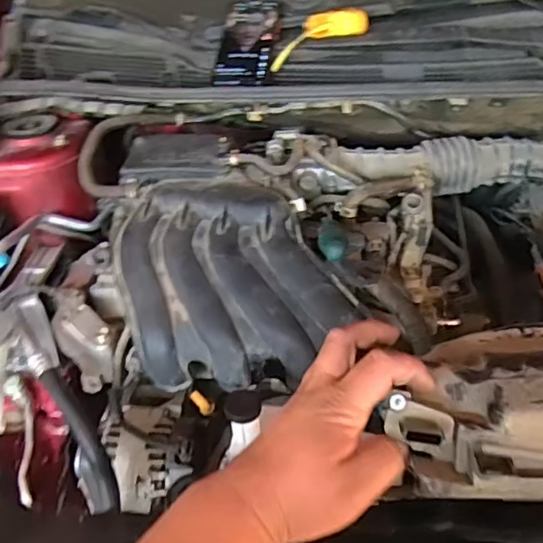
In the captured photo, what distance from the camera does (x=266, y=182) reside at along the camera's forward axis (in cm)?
79.9

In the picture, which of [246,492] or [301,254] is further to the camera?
[301,254]

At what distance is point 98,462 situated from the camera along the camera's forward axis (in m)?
0.65

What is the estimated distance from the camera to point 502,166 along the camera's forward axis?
2.814 feet

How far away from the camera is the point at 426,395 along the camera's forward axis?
1.383ft

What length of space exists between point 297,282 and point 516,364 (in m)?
0.31

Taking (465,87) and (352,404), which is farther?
(465,87)

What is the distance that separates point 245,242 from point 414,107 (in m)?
0.31

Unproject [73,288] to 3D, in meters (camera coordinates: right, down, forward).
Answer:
(-0.265, 0.023, 0.804)

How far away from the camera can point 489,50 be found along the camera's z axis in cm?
81.2

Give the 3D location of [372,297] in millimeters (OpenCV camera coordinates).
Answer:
(118, 30, 707)

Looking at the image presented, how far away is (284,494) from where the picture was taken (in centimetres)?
38.1

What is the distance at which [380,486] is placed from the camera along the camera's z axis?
0.39 metres

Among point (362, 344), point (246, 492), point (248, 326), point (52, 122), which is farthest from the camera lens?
point (52, 122)

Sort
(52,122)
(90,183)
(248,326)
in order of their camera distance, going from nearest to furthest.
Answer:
(248,326) < (90,183) < (52,122)

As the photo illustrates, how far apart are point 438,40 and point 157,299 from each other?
0.51 meters

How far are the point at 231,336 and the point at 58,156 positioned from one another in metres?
0.45

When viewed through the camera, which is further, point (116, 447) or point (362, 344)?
point (116, 447)

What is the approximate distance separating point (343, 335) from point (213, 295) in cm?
30.4

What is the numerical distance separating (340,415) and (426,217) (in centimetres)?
40.0

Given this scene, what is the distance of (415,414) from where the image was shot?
40.7 cm

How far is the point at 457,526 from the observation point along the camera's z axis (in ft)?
1.81

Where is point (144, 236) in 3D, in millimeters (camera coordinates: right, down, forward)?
(-162, -44, 768)
